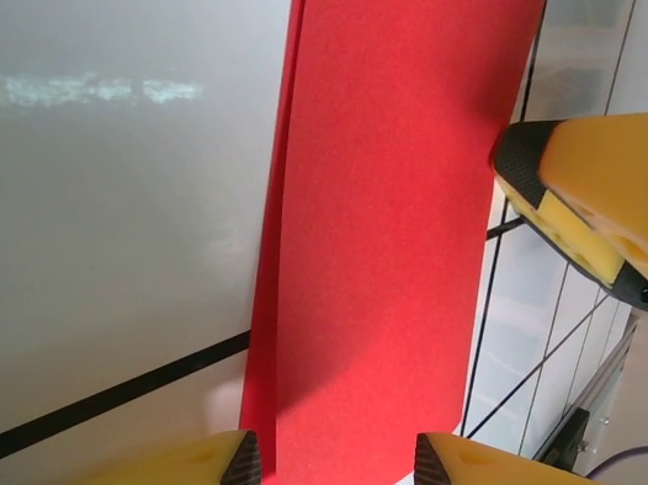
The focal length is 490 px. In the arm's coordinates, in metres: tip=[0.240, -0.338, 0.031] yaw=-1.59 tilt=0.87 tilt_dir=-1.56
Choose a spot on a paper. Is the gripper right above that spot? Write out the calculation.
Paper: at (394, 249)
Spot straight below the gripper: (272, 412)
Gap right in the image: about 0.043 m
Gap up in the image: about 0.025 m
Image right, in the arm's axes = (cos(yaw), sin(yaw)) = (cos(-1.59), sin(-1.59)) = (-0.019, -1.000)
Image up, in the arm's axes = (-sin(yaw), cos(yaw)) = (1.000, -0.019)
Move = gap right * image right + gap up * image up = 0.043 * (-0.019, -1.000) + 0.025 * (1.000, -0.019) = (0.024, -0.043) m
Goal = tip + move = (0.240, -0.338) + (0.024, -0.043) = (0.264, -0.381) m
Distance to move = sqrt(0.024^2 + (-0.043)^2) = 0.049 m
Lined up (within 0.02 m)? 0.049 >= 0.02, so no
